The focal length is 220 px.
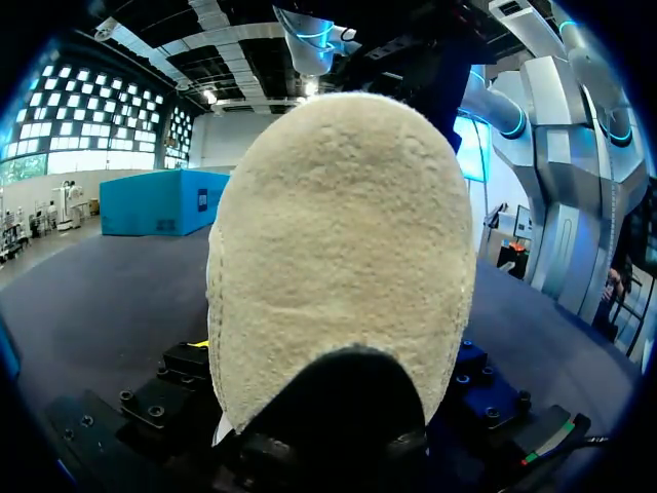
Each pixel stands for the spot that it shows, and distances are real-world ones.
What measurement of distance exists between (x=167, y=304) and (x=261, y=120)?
7.088 metres

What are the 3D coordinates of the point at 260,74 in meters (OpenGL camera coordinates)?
(-1.609, 4.303, -3.784)

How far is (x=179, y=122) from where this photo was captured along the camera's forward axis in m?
4.401

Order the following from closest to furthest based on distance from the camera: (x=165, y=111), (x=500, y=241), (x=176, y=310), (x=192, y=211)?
(x=176, y=310), (x=192, y=211), (x=500, y=241), (x=165, y=111)

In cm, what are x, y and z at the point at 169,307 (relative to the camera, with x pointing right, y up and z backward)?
(-14.1, -5.0, -15.4)

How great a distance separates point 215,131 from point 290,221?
7323 mm

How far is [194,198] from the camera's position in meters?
0.411

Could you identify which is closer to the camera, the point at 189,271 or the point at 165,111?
the point at 189,271

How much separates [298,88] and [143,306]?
6454 mm

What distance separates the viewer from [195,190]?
0.410m

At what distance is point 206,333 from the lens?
0.136 meters

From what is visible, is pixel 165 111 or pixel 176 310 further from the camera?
pixel 165 111

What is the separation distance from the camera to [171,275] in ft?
0.694

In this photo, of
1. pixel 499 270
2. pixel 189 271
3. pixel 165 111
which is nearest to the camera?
pixel 189 271

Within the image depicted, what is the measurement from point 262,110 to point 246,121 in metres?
0.589

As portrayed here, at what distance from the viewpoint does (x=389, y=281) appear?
0.043 metres

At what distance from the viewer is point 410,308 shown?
0.043 metres

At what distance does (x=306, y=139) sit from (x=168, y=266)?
287mm

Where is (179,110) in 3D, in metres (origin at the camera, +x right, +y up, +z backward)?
(-4.249, 4.073, -4.169)

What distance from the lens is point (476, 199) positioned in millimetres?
2679

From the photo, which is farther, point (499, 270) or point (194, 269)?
point (499, 270)

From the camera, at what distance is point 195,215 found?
42.5 centimetres

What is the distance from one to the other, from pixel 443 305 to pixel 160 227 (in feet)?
1.620
